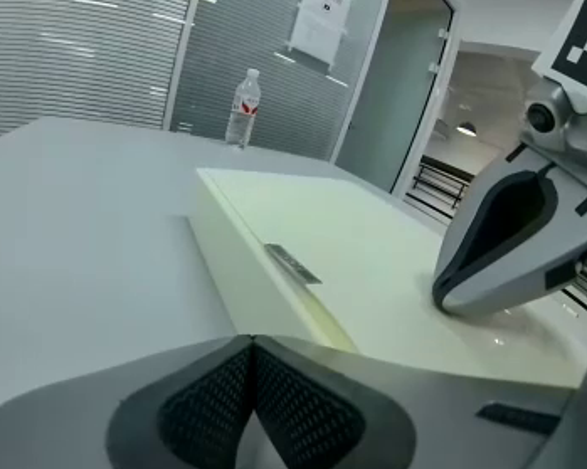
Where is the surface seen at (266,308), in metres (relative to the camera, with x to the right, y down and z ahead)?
(-0.015, 0.042, 0.141)

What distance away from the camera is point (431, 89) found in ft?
6.13

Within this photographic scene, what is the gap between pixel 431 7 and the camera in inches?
58.14

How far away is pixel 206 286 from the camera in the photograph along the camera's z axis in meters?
0.17

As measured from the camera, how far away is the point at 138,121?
0.93 metres

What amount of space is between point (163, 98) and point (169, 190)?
93.0cm

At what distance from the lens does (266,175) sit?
26.4cm

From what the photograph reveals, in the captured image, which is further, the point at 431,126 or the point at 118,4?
the point at 431,126

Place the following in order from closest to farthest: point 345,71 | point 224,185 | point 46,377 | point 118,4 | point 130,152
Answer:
point 46,377 → point 224,185 → point 130,152 → point 118,4 → point 345,71

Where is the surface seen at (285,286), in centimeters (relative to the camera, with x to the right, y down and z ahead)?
(-0.4, 2.8, 13.7)

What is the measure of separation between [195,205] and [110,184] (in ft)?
0.46

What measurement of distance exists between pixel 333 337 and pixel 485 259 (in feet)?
0.29

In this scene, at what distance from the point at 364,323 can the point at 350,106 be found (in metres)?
1.62

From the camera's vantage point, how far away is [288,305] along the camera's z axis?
13.2 cm

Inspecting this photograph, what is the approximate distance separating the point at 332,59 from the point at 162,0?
92.6cm

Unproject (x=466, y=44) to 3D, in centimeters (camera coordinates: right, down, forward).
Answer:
(159.9, -161.4, 172.8)

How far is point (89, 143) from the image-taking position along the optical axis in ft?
1.14

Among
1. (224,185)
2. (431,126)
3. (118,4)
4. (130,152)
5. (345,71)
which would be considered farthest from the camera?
(431,126)

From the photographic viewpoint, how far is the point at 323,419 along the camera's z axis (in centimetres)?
7.2

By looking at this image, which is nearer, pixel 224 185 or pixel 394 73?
pixel 224 185

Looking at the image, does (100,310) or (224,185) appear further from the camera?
(224,185)

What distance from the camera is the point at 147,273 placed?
0.526ft

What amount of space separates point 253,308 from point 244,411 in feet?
0.20
